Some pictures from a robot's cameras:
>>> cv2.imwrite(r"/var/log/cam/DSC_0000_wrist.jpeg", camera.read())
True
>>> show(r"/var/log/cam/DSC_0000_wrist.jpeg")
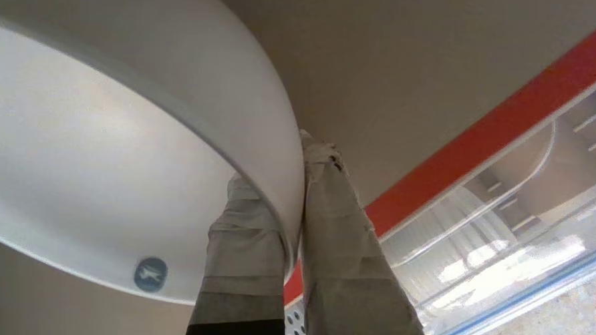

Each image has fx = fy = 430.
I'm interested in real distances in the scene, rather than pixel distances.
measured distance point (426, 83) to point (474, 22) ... 2.1 cm.
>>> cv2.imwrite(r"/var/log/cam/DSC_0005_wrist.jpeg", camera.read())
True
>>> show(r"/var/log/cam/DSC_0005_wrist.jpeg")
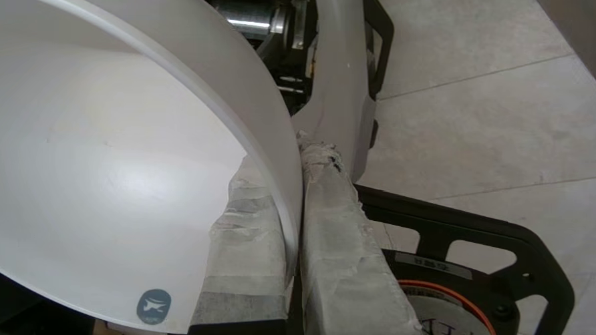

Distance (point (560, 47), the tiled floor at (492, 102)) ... 17.4 cm.
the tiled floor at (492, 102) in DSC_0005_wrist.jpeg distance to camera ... 108.8 cm.
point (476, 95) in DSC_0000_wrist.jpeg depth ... 12.9 cm.
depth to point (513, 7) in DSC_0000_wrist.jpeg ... 12.3 cm.
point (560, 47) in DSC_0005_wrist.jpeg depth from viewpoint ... 98.9 cm.
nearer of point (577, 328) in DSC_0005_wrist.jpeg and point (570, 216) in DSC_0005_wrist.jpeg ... Point (570, 216) in DSC_0005_wrist.jpeg.
